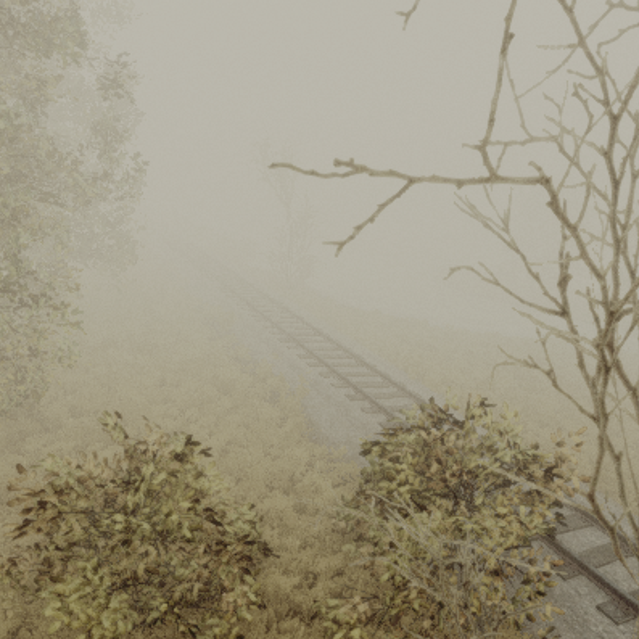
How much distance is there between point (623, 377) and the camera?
3038mm

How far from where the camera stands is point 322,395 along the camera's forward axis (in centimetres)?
1520

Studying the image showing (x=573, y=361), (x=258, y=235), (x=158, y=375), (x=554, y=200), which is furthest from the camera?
(x=258, y=235)

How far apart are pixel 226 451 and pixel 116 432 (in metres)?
6.40

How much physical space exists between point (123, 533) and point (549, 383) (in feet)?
62.7

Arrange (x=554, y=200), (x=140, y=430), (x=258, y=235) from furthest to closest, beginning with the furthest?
1. (x=258, y=235)
2. (x=140, y=430)
3. (x=554, y=200)

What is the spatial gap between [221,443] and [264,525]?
9.54 ft

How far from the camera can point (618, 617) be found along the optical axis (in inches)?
263

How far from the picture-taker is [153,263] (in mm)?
34220

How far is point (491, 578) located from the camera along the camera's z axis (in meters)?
6.70

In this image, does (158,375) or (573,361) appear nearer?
(158,375)

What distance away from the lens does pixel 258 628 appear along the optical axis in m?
6.61

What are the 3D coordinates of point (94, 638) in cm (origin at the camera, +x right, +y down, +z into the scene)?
(-225, 324, 521)

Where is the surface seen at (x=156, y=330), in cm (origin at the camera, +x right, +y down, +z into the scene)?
(-594, 59, 2066)

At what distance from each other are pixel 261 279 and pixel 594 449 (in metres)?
25.9

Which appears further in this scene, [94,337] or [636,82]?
[94,337]

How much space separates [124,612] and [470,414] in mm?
4449

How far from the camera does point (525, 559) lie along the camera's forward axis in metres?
8.04

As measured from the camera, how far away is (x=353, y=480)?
1053 centimetres

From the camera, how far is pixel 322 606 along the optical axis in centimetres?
696

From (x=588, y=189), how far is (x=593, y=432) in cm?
1587
